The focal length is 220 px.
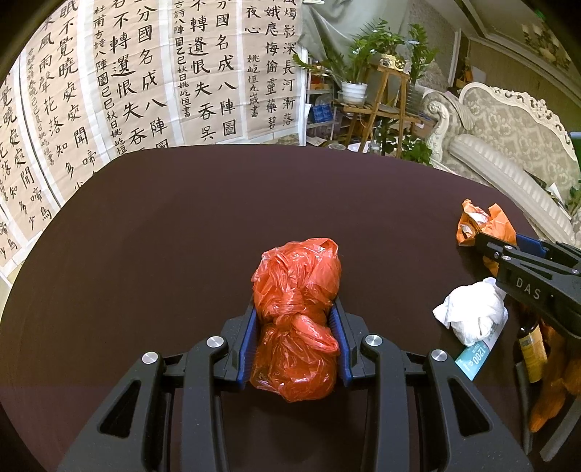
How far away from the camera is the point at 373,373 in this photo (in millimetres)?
62

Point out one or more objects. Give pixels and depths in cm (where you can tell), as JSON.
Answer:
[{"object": "orange bag", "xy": [484, 223], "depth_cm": 14.4}, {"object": "dark brown table", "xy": [163, 236], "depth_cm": 16.8}, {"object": "brown bottle", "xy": [531, 344]}, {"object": "knotted red plastic bag", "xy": [295, 286], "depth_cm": 9.3}, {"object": "teal-and-white packet", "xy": [476, 358]}, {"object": "white crumpled tissue", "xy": [472, 312], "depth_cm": 10.1}]

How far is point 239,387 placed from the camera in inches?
2.41

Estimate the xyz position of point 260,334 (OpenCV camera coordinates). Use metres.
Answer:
(-0.015, 0.040, 0.094)

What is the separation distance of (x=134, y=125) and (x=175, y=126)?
0.593ft

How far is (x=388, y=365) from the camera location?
0.200 feet

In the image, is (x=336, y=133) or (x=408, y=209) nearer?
(x=408, y=209)

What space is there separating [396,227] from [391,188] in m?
0.066

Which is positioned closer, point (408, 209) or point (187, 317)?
point (187, 317)

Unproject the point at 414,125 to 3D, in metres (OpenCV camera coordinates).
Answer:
(1.479, -1.457, 2.132)

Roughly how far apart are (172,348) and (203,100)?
92.4cm

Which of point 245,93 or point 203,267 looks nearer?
point 203,267

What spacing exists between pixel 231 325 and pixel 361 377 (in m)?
0.055

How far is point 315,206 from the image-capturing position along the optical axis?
0.650 ft

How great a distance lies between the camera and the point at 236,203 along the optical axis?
198mm

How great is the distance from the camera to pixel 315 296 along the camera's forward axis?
9.2 cm

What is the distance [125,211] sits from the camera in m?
0.191

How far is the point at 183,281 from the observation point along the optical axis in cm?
14.0
